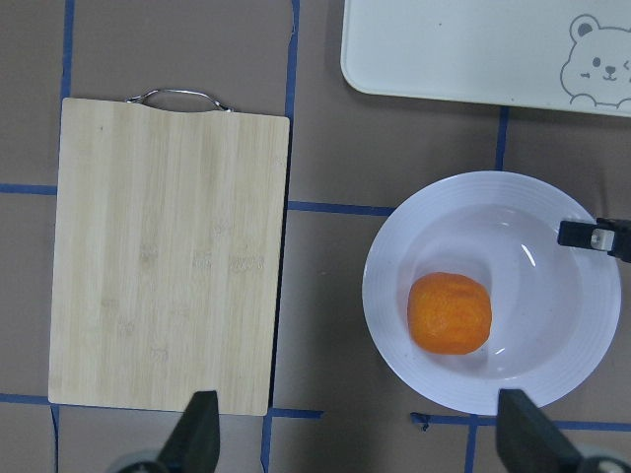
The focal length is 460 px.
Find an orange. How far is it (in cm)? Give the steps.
Location: (448, 304)
Edges: (407, 313), (491, 313)
Span in pixels = 491 - 407 = 84 px
Real span ≈ 8.5 cm
Depth = focal length · real span / span in pixels = 460 · 8.5 / 84 = 46.5 cm
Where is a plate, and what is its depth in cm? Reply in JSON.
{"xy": [485, 226], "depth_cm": 49.5}
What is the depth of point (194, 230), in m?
0.490
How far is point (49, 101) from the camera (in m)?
0.487
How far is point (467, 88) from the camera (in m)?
0.507
